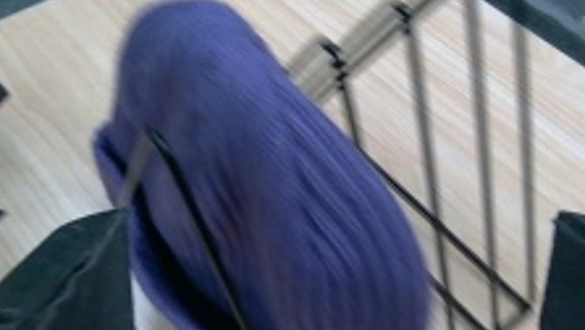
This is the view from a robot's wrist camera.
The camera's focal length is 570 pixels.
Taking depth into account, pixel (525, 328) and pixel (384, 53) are 226 millimetres apart.
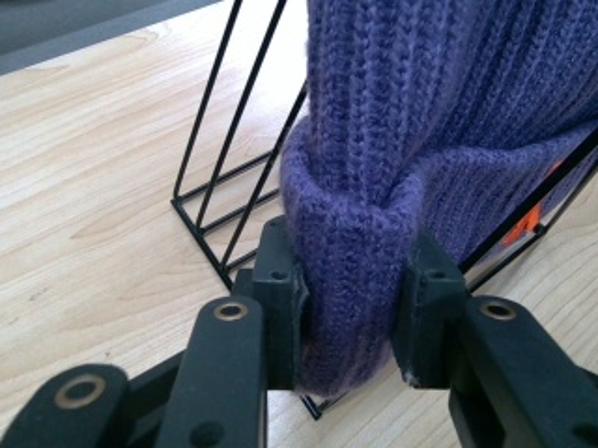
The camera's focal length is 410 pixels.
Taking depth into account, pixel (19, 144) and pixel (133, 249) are 130 millimetres apart.
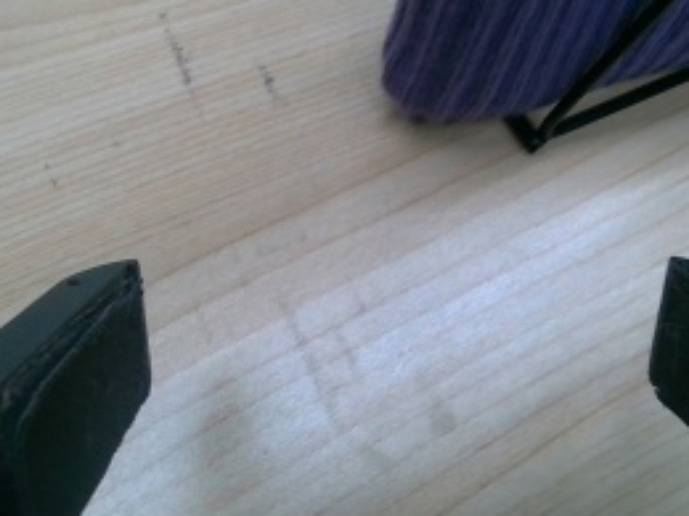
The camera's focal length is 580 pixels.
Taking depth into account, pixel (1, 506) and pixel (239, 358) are 75 millimetres apart.
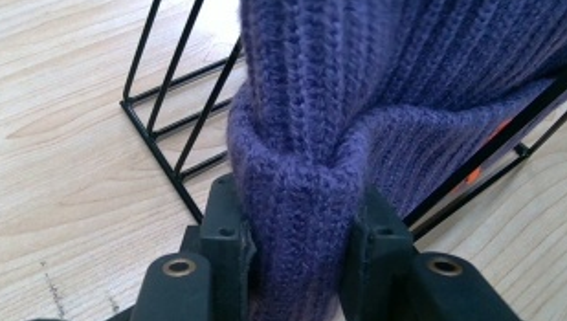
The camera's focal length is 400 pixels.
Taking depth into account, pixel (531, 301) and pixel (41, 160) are 262 millimetres apart.
